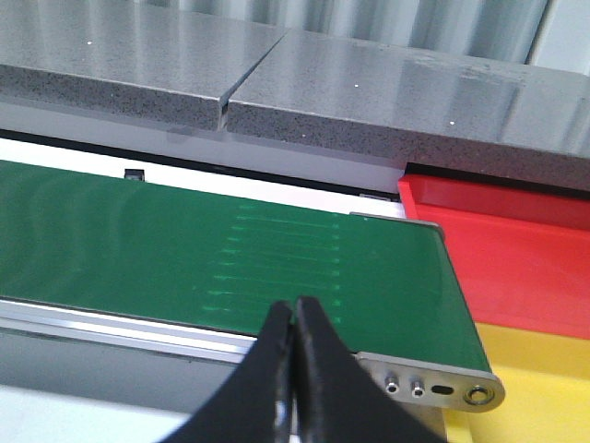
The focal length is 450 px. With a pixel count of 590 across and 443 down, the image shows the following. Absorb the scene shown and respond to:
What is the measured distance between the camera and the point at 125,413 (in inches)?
10.82

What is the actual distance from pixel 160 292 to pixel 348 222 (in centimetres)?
15.8

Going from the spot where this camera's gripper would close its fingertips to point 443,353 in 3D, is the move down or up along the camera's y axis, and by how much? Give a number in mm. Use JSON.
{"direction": "down", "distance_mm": 47}

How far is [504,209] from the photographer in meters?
0.54

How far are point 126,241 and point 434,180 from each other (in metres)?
0.37

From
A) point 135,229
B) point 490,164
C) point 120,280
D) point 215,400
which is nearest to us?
point 215,400

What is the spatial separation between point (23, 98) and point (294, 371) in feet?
1.83

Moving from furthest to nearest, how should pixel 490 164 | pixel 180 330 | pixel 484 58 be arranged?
pixel 484 58
pixel 490 164
pixel 180 330

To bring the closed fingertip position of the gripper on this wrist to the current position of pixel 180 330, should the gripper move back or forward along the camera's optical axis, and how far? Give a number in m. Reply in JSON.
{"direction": "forward", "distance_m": 0.130}

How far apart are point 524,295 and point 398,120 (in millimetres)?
229

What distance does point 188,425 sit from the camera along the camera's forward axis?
6.5 centimetres

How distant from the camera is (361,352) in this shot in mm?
244

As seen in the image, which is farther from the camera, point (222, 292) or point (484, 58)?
point (484, 58)

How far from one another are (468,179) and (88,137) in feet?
1.50

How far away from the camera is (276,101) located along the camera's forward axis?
1.738 ft

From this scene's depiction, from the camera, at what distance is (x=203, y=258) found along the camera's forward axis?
0.981 feet

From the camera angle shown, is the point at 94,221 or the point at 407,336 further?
the point at 94,221

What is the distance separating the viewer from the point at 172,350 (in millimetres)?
250

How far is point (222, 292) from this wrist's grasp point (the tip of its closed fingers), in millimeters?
164

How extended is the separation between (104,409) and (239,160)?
0.34m

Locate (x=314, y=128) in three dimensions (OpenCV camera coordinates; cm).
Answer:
(2.6, -9.3, 51.4)

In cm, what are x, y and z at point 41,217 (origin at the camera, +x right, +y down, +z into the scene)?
(-17.2, 0.5, 31.5)

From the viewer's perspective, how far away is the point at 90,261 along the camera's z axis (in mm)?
283

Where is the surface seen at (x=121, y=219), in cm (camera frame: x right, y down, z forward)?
(-12.2, 0.6, 32.6)

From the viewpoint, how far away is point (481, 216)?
21.40 inches

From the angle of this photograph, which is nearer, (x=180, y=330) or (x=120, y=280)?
(x=180, y=330)

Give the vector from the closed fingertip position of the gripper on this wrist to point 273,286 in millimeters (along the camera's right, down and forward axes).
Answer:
(-15, 16, 168)
